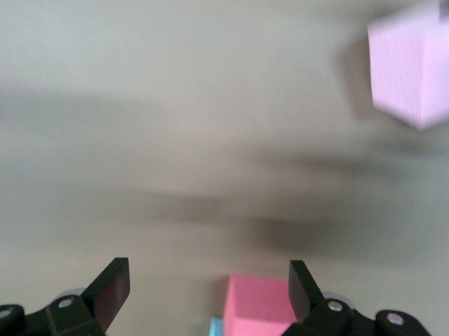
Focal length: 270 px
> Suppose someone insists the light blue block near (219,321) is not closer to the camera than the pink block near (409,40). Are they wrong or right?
right
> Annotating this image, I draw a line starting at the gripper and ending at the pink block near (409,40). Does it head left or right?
right
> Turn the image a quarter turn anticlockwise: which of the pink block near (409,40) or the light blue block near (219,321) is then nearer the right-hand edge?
the light blue block
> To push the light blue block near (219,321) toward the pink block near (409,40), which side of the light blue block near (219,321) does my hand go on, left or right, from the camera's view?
left
